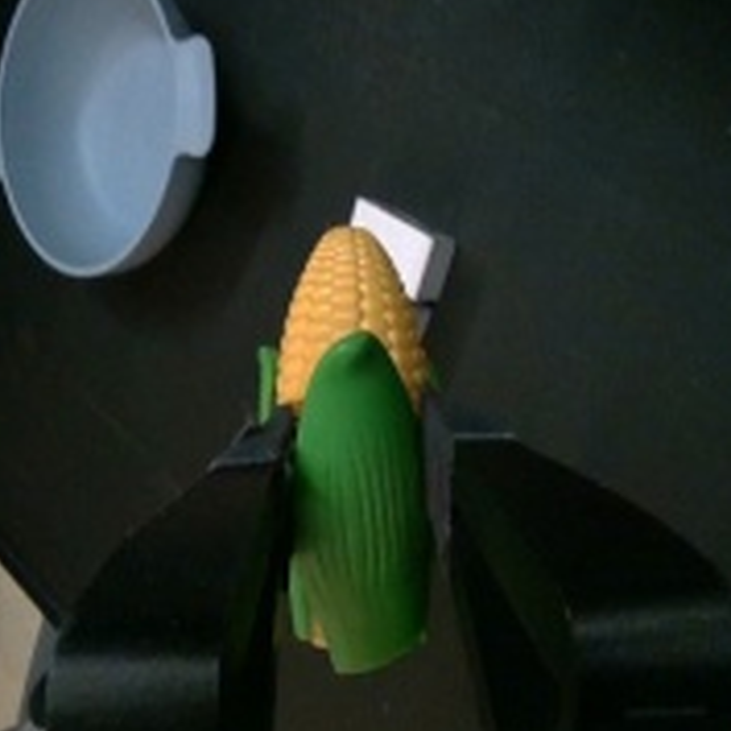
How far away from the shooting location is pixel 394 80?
0.306 meters

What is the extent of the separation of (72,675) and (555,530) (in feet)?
0.200

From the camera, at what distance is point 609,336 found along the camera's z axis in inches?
10.77

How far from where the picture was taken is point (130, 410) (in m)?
0.378

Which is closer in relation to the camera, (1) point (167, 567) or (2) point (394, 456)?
(1) point (167, 567)

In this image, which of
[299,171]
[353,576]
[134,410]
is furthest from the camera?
[134,410]

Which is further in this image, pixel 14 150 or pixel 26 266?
pixel 26 266

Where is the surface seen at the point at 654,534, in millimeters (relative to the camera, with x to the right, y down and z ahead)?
(37, 16, 86)

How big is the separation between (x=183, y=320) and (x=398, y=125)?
0.145 metres

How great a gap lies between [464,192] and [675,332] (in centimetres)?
9.7

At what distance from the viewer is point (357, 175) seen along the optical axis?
315 mm

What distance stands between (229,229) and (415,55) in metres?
0.118

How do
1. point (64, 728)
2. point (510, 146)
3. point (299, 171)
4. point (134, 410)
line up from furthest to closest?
point (134, 410) → point (299, 171) → point (510, 146) → point (64, 728)

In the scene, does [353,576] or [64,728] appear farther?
[353,576]

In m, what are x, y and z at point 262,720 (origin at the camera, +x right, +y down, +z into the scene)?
(-0.017, 0.044, 0.106)

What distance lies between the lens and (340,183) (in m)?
0.319

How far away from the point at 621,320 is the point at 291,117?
17.3 centimetres

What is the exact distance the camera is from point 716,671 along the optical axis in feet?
0.243

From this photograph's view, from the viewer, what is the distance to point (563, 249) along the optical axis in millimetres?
279

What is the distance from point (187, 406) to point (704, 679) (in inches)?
12.51

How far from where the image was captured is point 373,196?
312mm

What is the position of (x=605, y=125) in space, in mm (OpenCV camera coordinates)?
(98, -74, 271)

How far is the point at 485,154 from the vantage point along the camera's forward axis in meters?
0.291
